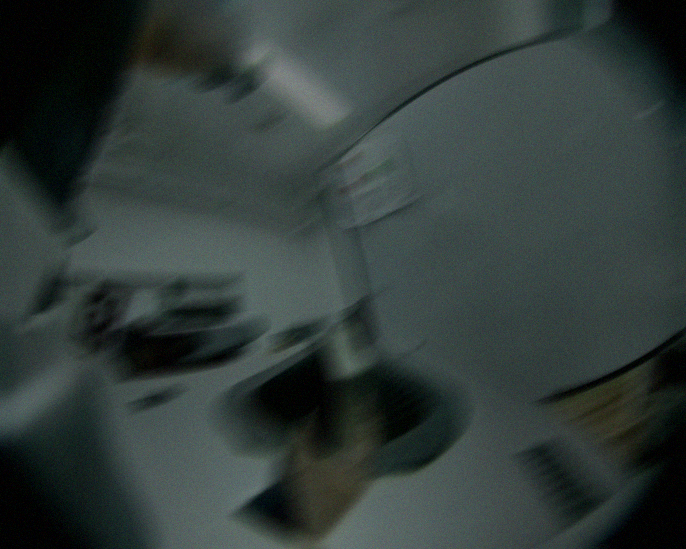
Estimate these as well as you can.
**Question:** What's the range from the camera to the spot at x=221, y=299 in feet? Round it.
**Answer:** 6 ft

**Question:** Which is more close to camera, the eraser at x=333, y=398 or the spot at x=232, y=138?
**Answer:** the eraser at x=333, y=398

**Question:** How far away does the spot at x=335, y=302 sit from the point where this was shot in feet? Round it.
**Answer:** 9 ft

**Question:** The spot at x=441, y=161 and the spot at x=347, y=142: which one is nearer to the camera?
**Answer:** the spot at x=441, y=161

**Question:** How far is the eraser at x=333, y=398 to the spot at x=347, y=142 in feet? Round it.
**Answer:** 9 ft

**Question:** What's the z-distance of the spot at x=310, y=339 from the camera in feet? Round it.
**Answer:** 8 ft

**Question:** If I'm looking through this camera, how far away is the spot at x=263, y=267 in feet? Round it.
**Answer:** 8 ft

